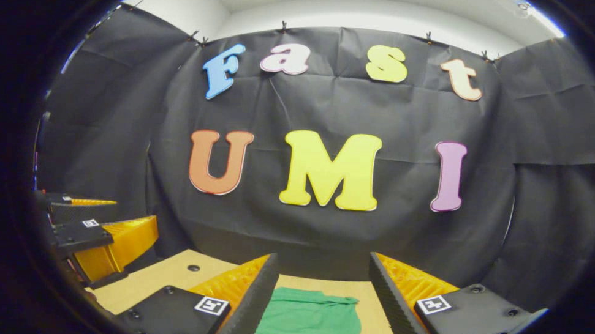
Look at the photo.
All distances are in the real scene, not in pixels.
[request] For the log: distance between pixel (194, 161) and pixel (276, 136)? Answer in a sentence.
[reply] I'd say 387 millimetres.
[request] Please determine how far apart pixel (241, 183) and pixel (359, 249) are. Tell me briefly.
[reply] Just about 532 millimetres.
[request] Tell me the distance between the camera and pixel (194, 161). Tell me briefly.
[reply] Maybe 780 millimetres.
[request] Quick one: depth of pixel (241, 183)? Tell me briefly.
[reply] Approximately 747 millimetres.
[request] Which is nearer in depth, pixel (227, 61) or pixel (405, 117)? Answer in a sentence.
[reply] It's pixel (405, 117).
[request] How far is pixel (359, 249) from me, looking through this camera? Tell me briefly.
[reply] Looks like 646 millimetres.
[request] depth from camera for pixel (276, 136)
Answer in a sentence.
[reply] I'd estimate 756 millimetres.
